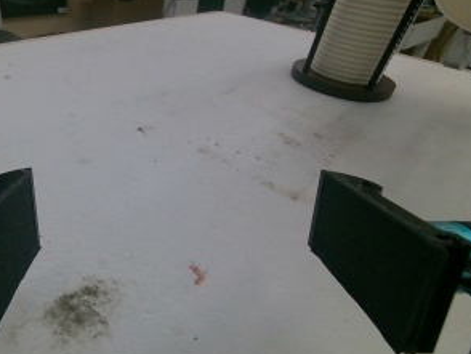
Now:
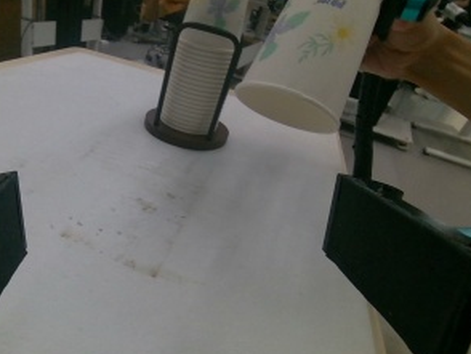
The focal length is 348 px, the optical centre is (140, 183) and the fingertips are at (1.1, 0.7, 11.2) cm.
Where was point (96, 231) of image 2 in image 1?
[234, 153]
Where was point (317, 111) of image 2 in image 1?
out of view
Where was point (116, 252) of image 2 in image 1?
[253, 172]
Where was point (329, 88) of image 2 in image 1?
out of view
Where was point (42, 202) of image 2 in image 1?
[181, 123]
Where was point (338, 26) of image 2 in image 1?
out of view
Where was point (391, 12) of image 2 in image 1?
out of view
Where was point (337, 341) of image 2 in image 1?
out of view
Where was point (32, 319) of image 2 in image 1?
[167, 209]
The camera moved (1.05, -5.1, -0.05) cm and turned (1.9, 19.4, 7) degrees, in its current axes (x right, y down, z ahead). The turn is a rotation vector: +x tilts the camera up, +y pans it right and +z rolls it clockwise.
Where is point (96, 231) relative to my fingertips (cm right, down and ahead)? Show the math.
In image 1: (234, 153)
Lens distortion: small
Corrected for the turn = (234, 153) rotated by (-1.9, -19.4, -7) degrees = (111, 162)
Shift in y = 162 - 231 = -69 px
Pixels from centre = 162 - 183 = -21 px
Depth = (focal length × move down - pixels from centre × move ahead) / shift = (348 × (-5.1) - (-21) × (-0.05)) / (-69) = (-1774.8 - 1.05) / (-69) = -1775.85 / (-69) = 25.7 cm
Right of the camera = (x - centre x) × depth / focal length = (96 - 140) × 25.7 / 348 = -3.2 cm
Down from the camera = (y - centre y) × depth / focal length = (231 - 183) × 25.7 / 348 = 3.5 cm
From the fingertips = (right, down, depth) - fingertips = (-3.2, 3.5, 25.7) - (1.1, 0.7, 11.2) = (-4.3, 2.8, 14.5) cm
If I closed now, would that point be between the fingertips? no
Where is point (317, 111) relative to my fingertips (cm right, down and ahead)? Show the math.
In image 1: out of view, so can't triangulate
Depth by eye ≈ 19.6 cm
Right of the camera = (x - centre x) × depth / focal length = (317 - 140) × 19.6 / 348 = 10.0 cm
Down from the camera = (y - centre y) × depth / focal length = (111 - 183) × 19.6 / 348 = -4.1 cm
From the fingertips = (right, down, depth) - fingertips = (10.0, -4.1, 19.6) - (1.1, 0.7, 11.2) = (8.9, -4.8, 8.4) cm
If I closed now, would that point be between the fingertips? no
